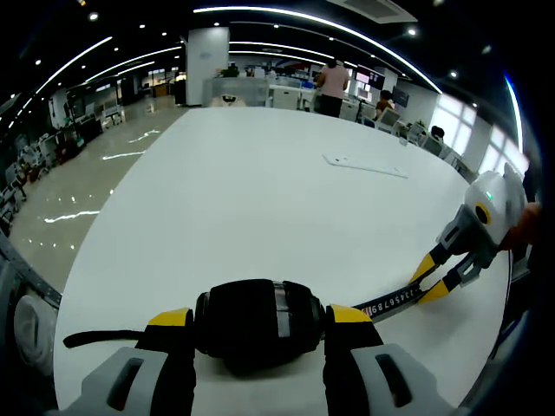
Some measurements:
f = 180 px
How far away from the viewer does the point at (360, 228) sit?
Answer: The depth of the point at (360, 228) is 252 millimeters.
How much distance separates the camera from the point at (146, 195)?
Answer: Relative to the camera, the point at (146, 195) sits at a depth of 255 millimeters.
Determine the distance from the black case at pixel (258, 321) to the point at (163, 186).
Answer: The segment joining the black case at pixel (258, 321) and the point at (163, 186) has a length of 282 millimeters.
In terms of distance to the camera, which is greater: the point at (397, 118) or the black case at pixel (258, 321)?
Answer: Between the point at (397, 118) and the black case at pixel (258, 321), the object deeper in the scene is the point at (397, 118).
The point at (156, 88): more than 3000 millimeters from the lens or not?
Answer: Yes.
What's the z-distance of the point at (163, 186) from the camera?
Answer: From the lens, the point at (163, 186) is about 274 millimeters away.
Checking: how far is the point at (246, 210) from my camera right now?
Answer: The range from the camera to the point at (246, 210) is 253 millimeters.
Please compute the straight-line distance between the point at (318, 155) and the point at (246, 210).
Answer: Taking depth into account, the point at (318, 155) and the point at (246, 210) are 267 millimeters apart.
